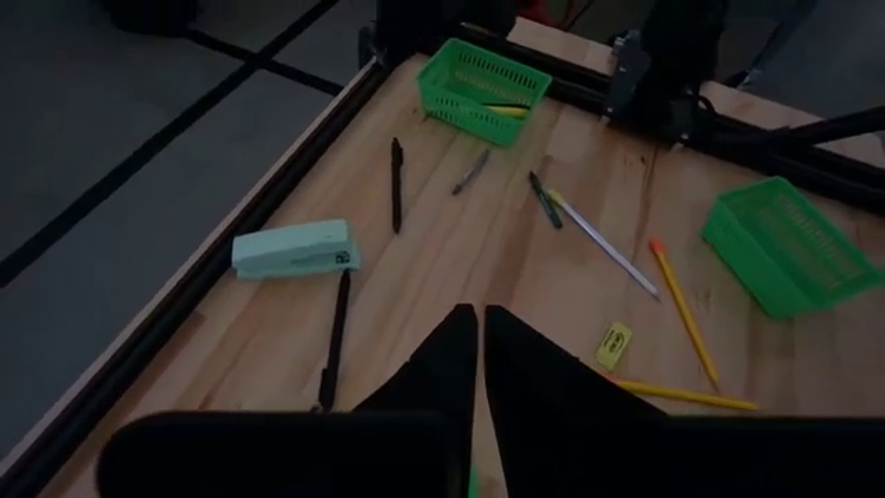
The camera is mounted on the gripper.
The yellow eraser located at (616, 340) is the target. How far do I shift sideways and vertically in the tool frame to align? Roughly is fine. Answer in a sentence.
Move 6 inches right and 7 inches down.
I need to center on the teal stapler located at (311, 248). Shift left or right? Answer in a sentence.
I'd say left.
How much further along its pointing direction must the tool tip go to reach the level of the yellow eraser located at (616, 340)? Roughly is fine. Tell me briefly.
12 inches or so.
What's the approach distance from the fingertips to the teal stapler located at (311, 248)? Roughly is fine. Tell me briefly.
12 inches ahead.
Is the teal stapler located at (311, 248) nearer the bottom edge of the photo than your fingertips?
No.
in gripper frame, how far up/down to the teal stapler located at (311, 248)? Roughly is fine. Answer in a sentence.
Go 3 inches down.
